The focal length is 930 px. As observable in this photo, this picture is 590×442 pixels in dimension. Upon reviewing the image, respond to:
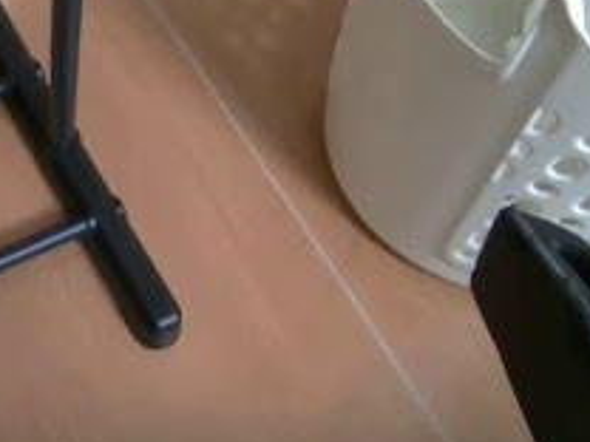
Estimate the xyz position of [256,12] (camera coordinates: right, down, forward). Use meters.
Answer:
(-0.042, -0.212, 0.985)

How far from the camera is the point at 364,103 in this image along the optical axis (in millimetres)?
771

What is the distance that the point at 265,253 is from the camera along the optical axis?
0.853 meters

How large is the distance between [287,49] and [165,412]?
0.402 m

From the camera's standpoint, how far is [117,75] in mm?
912

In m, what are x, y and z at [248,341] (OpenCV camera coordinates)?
(-0.041, 0.104, 0.809)

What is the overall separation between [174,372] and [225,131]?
251mm

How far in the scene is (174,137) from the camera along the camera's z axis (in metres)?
0.890

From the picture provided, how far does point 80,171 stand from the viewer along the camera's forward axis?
810 millimetres

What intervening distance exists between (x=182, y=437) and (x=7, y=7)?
1.549 ft

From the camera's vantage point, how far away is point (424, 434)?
80.8cm

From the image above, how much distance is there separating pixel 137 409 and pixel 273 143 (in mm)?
297

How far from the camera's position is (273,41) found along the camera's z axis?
0.972 metres

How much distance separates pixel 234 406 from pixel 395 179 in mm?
225

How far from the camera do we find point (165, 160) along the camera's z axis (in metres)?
0.876

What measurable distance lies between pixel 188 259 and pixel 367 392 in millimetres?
191

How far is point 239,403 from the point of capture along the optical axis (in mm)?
780

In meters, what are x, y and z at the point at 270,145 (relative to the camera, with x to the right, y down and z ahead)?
(-0.025, -0.070, 0.909)
